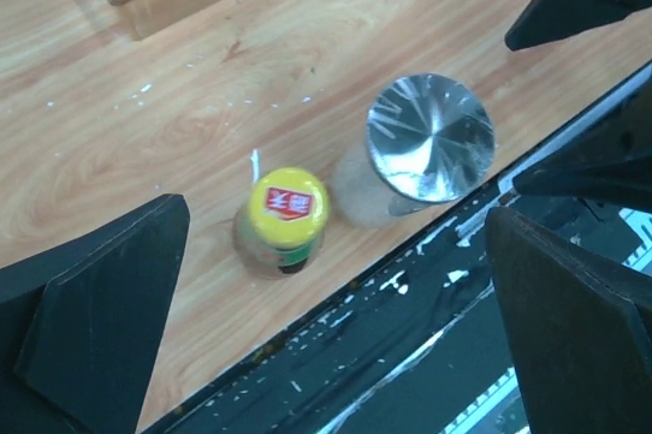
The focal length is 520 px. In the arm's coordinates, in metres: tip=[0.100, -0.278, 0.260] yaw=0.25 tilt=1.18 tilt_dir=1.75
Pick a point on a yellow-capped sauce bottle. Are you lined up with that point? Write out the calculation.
Yellow-capped sauce bottle: pixel (286, 208)
Going straight down, the gripper lands at: (309, 241)
Gap right in the picture: about -0.010 m
Gap up in the picture: about 0.013 m
Picture right, in the arm's axes = (cos(yaw), sin(yaw)) = (cos(0.25), sin(0.25)) = (0.969, 0.247)
Picture up, in the arm's axes = (-sin(yaw), cos(yaw)) = (-0.247, 0.969)
Move = gap right * picture right + gap up * picture up = -0.010 * (0.969, 0.247) + 0.013 * (-0.247, 0.969) = (-0.013, 0.010) m
Goal = tip + move = (0.100, -0.278) + (-0.013, 0.010) = (0.087, -0.268) m
Distance to move = sqrt((-0.013)^2 + 0.010^2) = 0.016 m
Lined up (within 0.02 m)? 0.016 < 0.02, so yes
